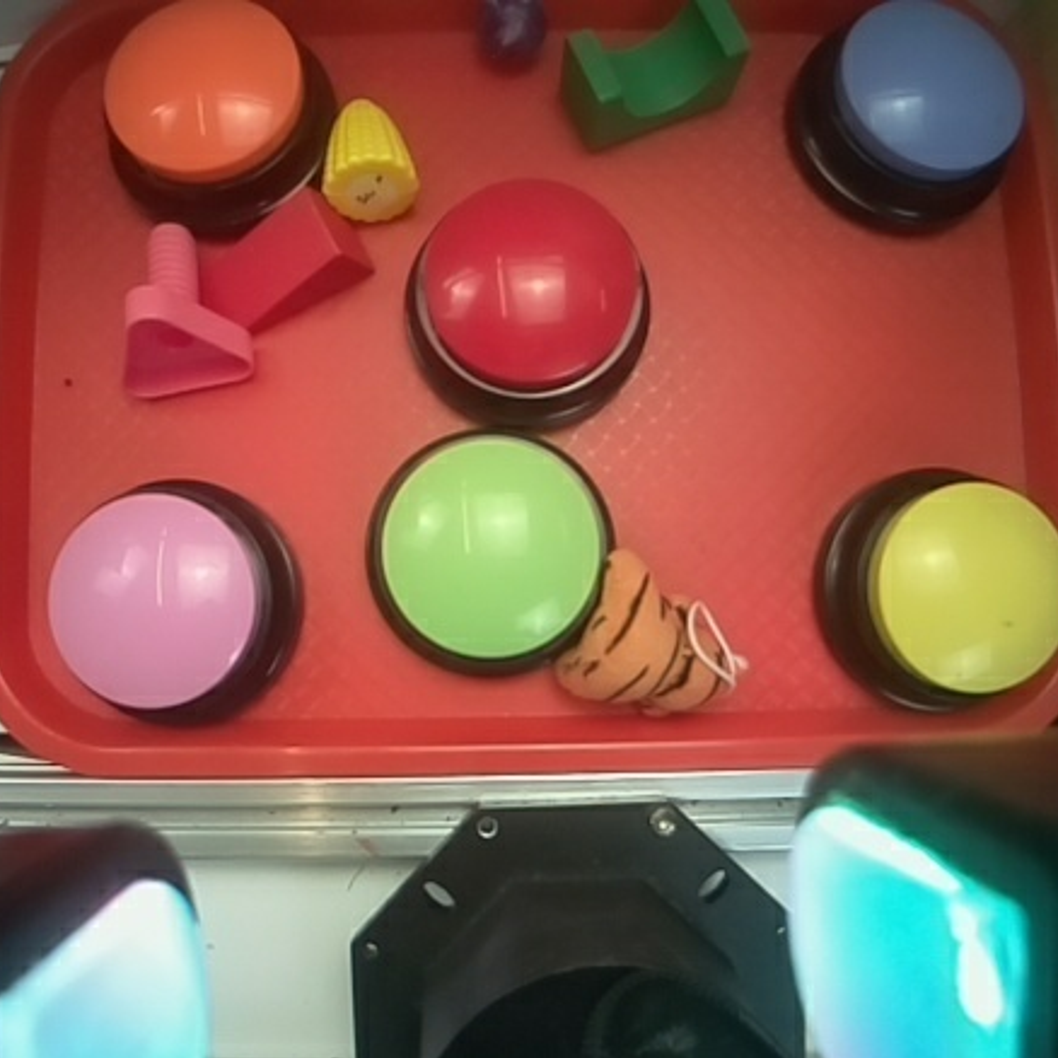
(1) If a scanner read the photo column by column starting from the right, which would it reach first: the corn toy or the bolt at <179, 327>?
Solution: the corn toy
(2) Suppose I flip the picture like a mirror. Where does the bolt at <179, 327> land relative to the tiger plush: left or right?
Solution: right
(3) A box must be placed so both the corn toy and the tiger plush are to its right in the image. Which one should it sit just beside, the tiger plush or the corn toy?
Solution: the corn toy
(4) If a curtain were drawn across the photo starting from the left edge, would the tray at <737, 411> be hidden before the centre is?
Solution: no
